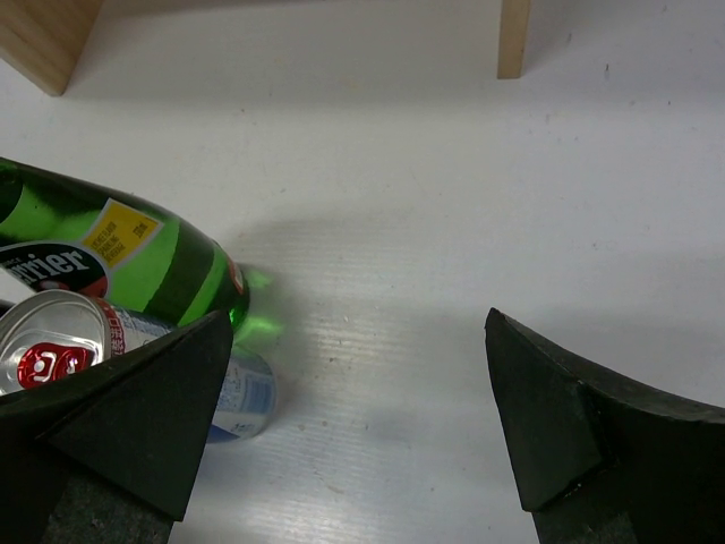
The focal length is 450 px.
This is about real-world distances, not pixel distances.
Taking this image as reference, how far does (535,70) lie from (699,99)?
0.098 metres

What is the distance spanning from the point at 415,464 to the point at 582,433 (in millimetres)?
170

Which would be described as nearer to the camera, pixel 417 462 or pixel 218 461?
pixel 417 462

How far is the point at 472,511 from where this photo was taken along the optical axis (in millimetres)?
220

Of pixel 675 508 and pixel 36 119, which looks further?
pixel 36 119

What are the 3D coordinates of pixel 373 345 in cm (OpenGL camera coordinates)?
(0.1, -4.4, -25.8)

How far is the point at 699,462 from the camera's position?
0.169ft

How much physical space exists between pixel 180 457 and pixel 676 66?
340 millimetres

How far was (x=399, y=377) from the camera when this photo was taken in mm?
249

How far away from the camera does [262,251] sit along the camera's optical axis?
11.58 inches

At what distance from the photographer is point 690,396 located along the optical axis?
217 mm

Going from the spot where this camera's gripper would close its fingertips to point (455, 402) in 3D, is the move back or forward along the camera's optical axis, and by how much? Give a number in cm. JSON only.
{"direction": "forward", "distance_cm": 8.9}

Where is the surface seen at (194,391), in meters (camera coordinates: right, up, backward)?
(-0.048, -0.033, -0.121)

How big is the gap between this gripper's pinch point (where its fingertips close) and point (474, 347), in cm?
11.7

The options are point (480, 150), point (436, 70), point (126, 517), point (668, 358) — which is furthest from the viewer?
point (436, 70)

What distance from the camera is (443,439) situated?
0.234m

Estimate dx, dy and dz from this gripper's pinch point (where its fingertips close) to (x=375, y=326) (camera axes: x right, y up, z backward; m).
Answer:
(0.008, -0.015, -0.112)

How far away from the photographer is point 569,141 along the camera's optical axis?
0.902 ft

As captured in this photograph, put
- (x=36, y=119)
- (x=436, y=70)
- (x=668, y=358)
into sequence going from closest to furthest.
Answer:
(x=668, y=358), (x=436, y=70), (x=36, y=119)

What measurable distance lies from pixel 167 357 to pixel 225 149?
257mm

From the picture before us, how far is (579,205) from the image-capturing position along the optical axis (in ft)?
0.852

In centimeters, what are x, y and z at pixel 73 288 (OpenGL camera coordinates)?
(-12.0, -0.8, -17.7)

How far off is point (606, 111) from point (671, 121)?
36mm

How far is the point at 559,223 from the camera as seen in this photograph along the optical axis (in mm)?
259

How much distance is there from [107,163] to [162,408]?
0.317 m

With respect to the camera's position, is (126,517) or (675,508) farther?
(126,517)

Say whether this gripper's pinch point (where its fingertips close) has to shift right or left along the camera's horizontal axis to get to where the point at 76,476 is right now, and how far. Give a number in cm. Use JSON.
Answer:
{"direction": "left", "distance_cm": 4.4}
